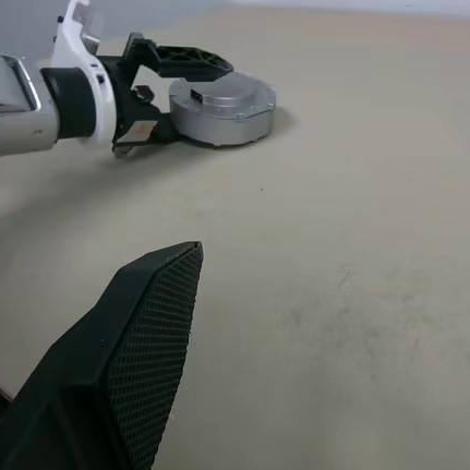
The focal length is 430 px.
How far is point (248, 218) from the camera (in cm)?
27.7
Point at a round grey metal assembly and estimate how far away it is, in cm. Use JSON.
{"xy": [229, 110], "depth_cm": 33.9}
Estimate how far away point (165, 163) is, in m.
0.35
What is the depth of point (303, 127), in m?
0.38
